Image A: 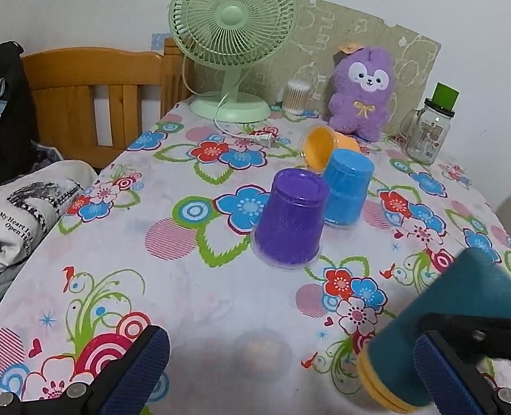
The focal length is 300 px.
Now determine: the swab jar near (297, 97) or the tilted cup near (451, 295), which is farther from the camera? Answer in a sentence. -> Of the swab jar near (297, 97) and the tilted cup near (451, 295), the more distant from the viewpoint is the swab jar.
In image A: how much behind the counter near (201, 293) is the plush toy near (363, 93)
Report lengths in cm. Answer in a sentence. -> The difference in camera distance, the plush toy near (363, 93) minus the counter near (201, 293), is 31.5 cm.
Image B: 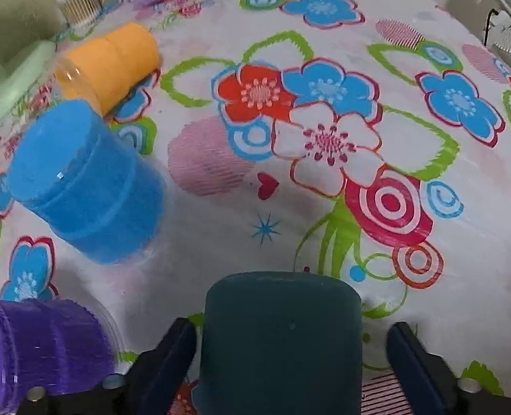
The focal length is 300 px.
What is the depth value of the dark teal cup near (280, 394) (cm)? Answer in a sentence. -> The dark teal cup near (280, 394) has a depth from the camera of 7.9 cm.
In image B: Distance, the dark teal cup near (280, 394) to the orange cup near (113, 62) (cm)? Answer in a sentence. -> The direct distance between the dark teal cup near (280, 394) and the orange cup near (113, 62) works out to 22.7 cm.
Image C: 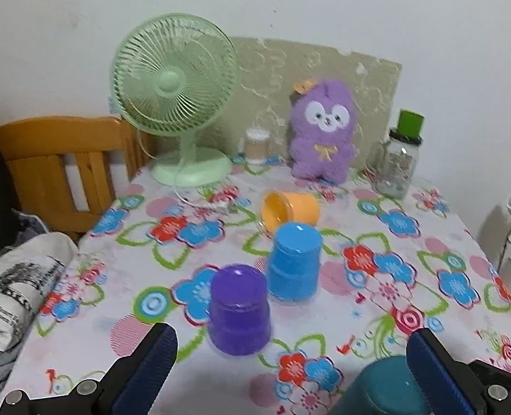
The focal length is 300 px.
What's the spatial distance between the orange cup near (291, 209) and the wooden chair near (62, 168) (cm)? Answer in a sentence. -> A straight line from the orange cup near (291, 209) to the wooden chair near (62, 168) would be 70.9 cm long.
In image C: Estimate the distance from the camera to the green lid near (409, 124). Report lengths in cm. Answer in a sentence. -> In camera coordinates, the green lid near (409, 124) has a depth of 51.2 cm.
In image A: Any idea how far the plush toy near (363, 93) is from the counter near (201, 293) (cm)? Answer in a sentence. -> The Euclidean distance from the plush toy near (363, 93) to the counter near (201, 293) measures 52.6 cm.
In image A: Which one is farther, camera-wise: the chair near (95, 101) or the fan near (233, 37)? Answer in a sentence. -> Of the pair the chair near (95, 101) and the fan near (233, 37), the one farther out is the chair.
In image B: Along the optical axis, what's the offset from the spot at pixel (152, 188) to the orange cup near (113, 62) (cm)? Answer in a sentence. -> Depth-wise, the orange cup near (113, 62) exceeds the spot at pixel (152, 188) by 2.7 cm.
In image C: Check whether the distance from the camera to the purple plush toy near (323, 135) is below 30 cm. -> no
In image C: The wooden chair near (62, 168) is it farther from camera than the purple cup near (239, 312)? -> yes
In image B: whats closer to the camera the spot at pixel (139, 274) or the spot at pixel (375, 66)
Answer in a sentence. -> Of the spot at pixel (139, 274) and the spot at pixel (375, 66), nearest the camera position is the spot at pixel (139, 274).
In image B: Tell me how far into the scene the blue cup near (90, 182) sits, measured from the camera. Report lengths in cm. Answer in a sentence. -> Seen from the camera, the blue cup near (90, 182) lies at a depth of 11.1 cm.
